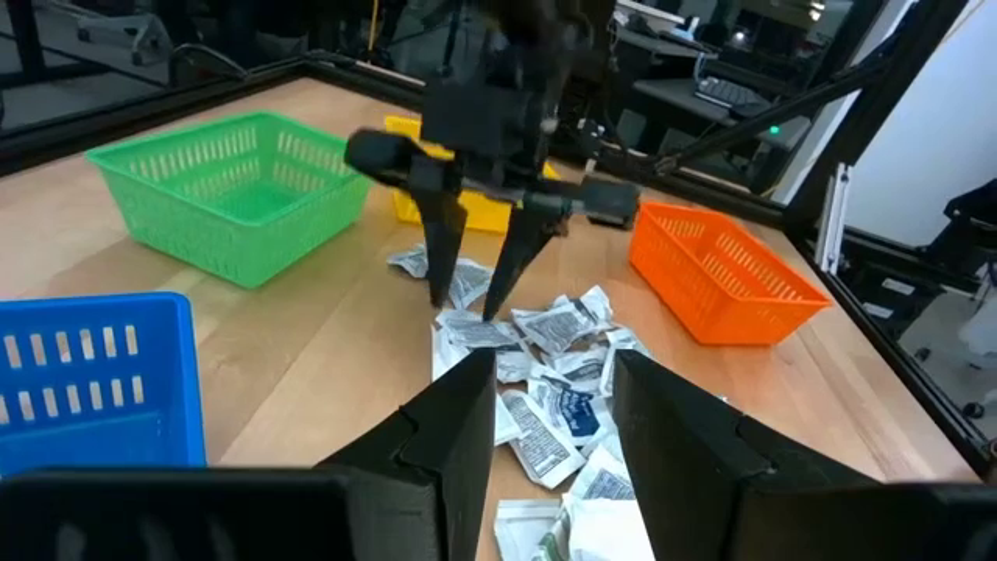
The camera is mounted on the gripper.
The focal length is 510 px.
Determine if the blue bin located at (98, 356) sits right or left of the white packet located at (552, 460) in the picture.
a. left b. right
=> a.
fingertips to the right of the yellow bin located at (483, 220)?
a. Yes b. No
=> a.
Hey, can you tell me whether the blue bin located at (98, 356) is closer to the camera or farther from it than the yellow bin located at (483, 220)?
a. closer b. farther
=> a.
